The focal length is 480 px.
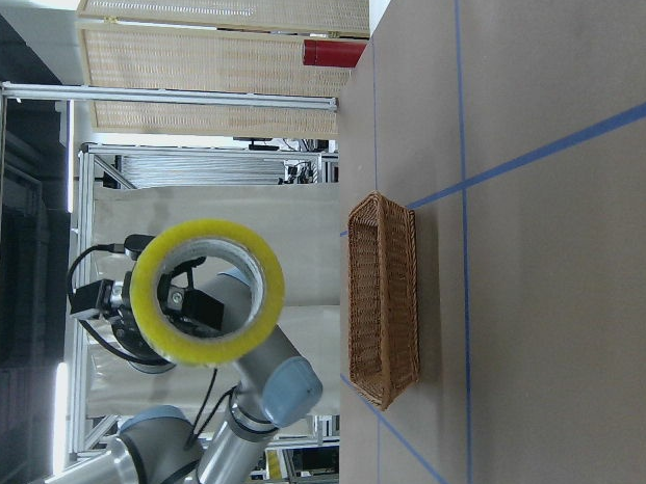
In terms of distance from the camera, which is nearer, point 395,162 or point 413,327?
point 413,327

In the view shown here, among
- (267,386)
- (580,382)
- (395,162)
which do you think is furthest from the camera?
(395,162)

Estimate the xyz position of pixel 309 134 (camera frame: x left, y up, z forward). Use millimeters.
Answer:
(54, 433, 1924)

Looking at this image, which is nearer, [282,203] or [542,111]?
[542,111]

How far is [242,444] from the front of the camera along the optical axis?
1.972 ft

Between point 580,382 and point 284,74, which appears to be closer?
point 580,382

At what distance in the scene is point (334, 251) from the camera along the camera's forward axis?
1933 mm

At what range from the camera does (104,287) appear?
18.87 inches

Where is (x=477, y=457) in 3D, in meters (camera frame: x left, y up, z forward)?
(-0.183, -0.255, 0.568)

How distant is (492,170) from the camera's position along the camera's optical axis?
53.3cm

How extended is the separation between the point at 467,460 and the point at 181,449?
15.96 inches

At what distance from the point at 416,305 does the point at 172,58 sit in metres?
1.413

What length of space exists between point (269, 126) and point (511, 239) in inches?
60.04

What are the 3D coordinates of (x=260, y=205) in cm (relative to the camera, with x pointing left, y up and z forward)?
(25.2, 14.9, 193.4)

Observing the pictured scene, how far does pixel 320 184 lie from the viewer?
6.432 feet

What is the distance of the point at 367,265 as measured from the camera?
3.120 feet

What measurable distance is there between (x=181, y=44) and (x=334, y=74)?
0.565 metres

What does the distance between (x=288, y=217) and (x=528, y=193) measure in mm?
1512

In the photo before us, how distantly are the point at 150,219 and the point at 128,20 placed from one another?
0.727 meters

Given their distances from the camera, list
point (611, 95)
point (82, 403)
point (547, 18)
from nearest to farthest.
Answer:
1. point (611, 95)
2. point (547, 18)
3. point (82, 403)

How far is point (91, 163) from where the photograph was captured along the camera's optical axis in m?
1.936

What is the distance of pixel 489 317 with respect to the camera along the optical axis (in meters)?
0.543

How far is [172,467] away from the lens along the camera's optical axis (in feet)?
2.254
